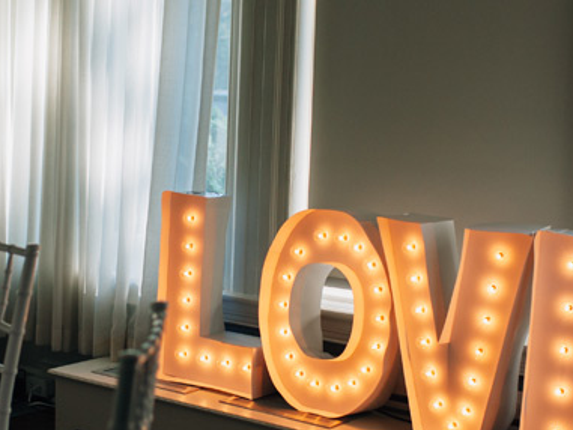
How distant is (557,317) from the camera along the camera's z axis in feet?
9.43

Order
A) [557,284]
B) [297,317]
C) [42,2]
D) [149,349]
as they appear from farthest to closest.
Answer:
1. [42,2]
2. [297,317]
3. [557,284]
4. [149,349]

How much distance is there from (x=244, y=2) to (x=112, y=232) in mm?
1072

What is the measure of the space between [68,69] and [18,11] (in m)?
0.33

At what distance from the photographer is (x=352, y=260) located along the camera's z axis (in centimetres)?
323

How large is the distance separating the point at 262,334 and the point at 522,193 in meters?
0.94

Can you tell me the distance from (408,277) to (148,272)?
125 centimetres

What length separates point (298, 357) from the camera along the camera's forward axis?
3338 millimetres

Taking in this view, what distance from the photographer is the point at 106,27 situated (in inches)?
161

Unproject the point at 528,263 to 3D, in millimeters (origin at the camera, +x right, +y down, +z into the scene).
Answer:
(675, 139, 2965)

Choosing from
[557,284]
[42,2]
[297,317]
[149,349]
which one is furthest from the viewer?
[42,2]

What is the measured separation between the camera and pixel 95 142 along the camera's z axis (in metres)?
4.12

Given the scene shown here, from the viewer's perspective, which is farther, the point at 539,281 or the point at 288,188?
the point at 288,188

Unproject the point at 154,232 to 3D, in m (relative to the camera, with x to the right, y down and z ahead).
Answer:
(-0.52, 0.07, 3.95)

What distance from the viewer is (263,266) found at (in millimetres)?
3550

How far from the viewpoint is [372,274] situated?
320 cm

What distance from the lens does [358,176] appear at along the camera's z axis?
3627 millimetres

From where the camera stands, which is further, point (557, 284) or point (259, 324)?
point (259, 324)

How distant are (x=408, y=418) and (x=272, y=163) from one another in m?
1.03

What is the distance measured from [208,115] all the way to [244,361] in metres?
0.96

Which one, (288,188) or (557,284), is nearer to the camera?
(557,284)

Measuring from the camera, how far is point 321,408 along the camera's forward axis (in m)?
3.29

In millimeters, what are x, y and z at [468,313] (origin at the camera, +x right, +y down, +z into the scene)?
(522, 287, 3030)
